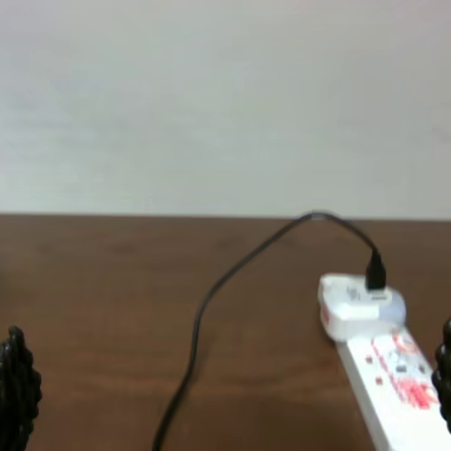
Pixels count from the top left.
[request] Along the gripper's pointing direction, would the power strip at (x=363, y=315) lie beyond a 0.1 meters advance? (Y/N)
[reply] Y.
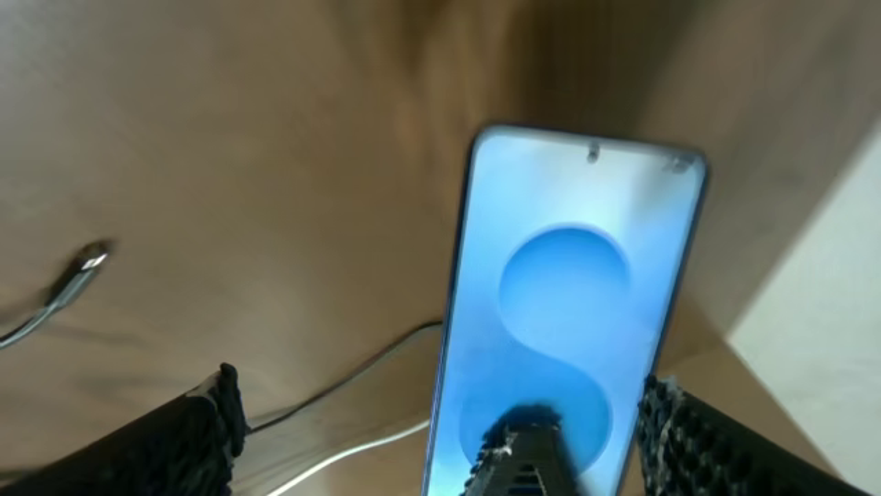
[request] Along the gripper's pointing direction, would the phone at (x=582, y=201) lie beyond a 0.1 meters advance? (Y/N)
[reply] N.
